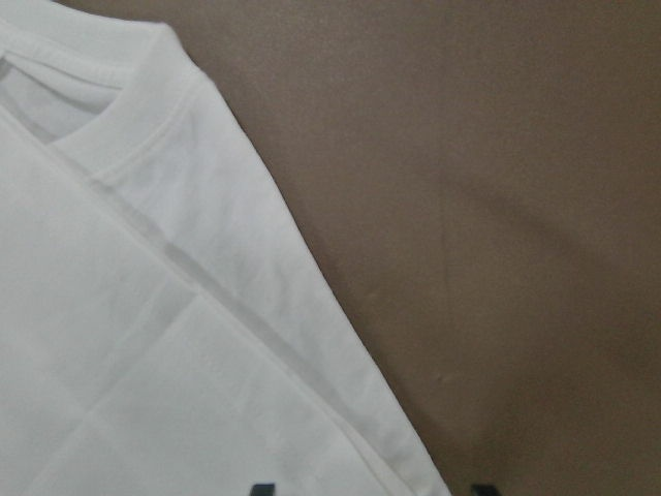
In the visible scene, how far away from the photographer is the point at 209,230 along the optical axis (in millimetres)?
176

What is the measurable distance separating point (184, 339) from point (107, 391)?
0.037 m

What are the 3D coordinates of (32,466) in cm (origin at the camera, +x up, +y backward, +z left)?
(-8.5, -18.4, 11.6)

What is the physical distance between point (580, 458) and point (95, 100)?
0.693ft

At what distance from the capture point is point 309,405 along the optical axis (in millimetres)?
160

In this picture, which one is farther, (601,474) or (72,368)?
(72,368)

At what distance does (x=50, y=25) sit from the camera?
19.2 centimetres

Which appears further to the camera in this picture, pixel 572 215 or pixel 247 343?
pixel 247 343

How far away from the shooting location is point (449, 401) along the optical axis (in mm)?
153

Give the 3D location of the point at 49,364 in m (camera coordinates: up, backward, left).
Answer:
(-0.046, -0.186, 0.110)

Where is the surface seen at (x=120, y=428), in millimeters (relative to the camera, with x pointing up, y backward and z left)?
(-68, -177, 79)

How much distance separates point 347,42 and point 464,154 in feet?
0.189

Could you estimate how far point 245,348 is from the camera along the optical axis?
16.9cm

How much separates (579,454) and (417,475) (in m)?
0.049

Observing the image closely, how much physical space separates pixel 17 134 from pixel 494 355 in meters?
0.201

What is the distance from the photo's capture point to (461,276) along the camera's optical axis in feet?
0.508

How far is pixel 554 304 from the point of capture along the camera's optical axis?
0.148 meters

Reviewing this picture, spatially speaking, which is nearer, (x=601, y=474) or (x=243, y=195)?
(x=601, y=474)

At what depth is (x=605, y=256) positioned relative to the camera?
14.6 centimetres

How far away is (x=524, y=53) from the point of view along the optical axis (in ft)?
0.512
